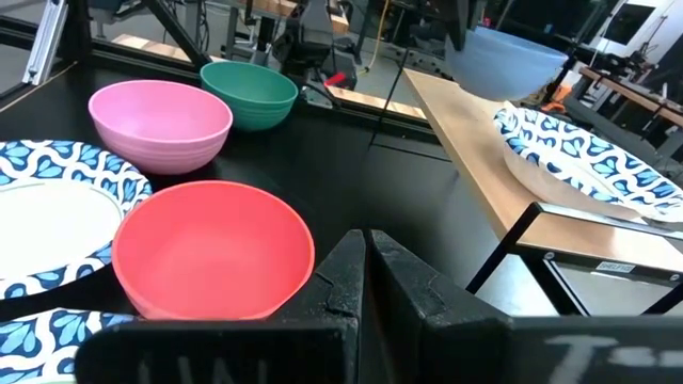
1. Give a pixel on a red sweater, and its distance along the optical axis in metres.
I can't tell, because I don't see any red sweater.
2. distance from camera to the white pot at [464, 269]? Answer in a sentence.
This image doesn't seem to have a white pot in it.
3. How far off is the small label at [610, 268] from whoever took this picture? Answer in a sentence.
Seen from the camera, the small label at [610, 268] lies at a depth of 0.273m.
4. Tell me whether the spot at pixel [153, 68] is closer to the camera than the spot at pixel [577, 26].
Yes
